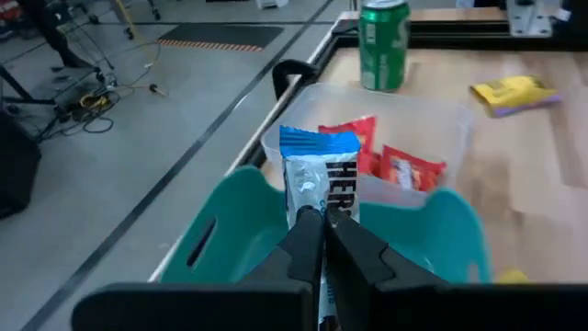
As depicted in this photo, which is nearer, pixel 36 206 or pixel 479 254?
pixel 479 254

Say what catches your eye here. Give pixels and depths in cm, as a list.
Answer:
- blue-white candy packet (319, 170): 10.6 cm

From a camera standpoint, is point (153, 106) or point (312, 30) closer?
point (153, 106)

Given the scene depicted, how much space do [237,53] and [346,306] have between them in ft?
9.53

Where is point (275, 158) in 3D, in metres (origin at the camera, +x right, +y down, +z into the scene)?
(-0.022, -0.010, 0.302)

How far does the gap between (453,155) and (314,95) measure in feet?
0.58

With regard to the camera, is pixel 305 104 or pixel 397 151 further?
pixel 305 104

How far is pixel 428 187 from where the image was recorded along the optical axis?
0.29 meters

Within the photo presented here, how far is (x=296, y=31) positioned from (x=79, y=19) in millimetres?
3482

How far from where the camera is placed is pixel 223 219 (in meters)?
0.26

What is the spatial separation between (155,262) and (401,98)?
1.31 m

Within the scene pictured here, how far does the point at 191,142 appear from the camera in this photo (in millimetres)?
1878

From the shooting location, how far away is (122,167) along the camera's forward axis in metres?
1.83

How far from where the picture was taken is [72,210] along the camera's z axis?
1642 millimetres

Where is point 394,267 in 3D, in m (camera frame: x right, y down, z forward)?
(0.021, 0.021, 0.064)

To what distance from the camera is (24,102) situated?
2.44 m

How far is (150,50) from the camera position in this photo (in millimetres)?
3171

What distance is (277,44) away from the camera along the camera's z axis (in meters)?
2.70
